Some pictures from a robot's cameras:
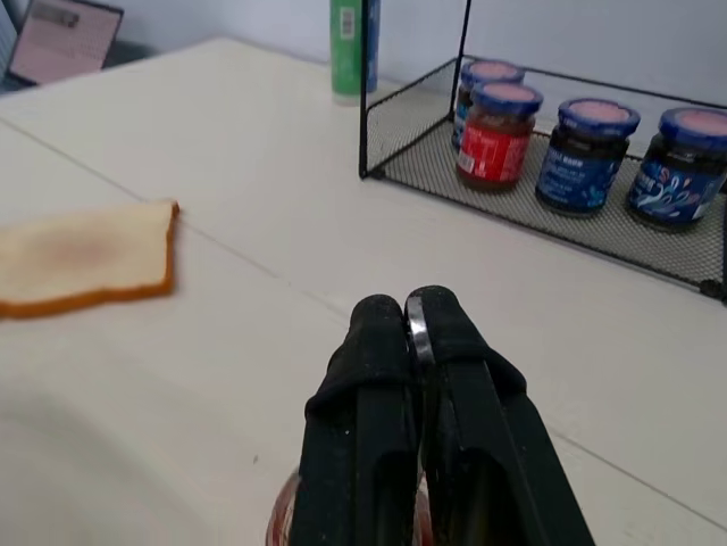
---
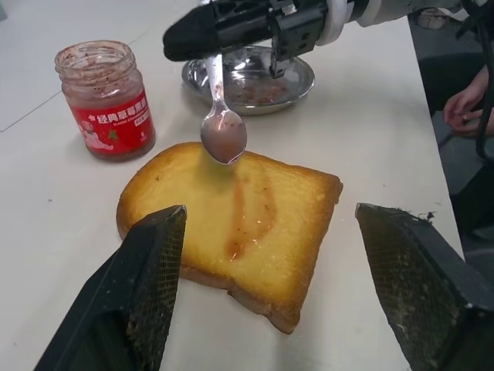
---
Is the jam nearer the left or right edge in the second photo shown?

Left.

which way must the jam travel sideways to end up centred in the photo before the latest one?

Left.

